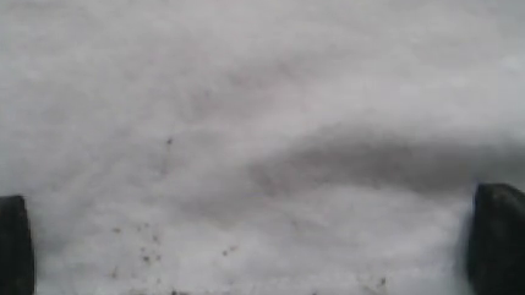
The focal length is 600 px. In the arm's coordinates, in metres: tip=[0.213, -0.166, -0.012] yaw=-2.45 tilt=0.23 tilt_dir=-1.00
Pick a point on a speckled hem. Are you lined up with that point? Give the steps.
Speckled hem: at (244, 285)
Spot straight below the gripper: (249, 228)
Gap right in the image ≈ 0.000 m
Gap up in the image ≈ -0.011 m
Image right, in the arm's axes = (cos(yaw), sin(yaw)) = (cos(-2.45), sin(-2.45)) = (-0.770, -0.638)
Image up, in the arm's axes = (-sin(yaw), cos(yaw)) = (0.638, -0.770)
Move = gap right × image right + gap up × image up = 0.000 × (-0.770, -0.638) + (-0.011) × (0.638, -0.770) = (-0.007, 0.008) m
New position = tip + move = (0.213, -0.166) + (-0.007, 0.008) = (0.206, -0.158) m
Distance to move = √((-0.007)² + 0.008²) = 0.011 m
Lined up (within 0.02 m)? 0.011 < 0.02, so yes
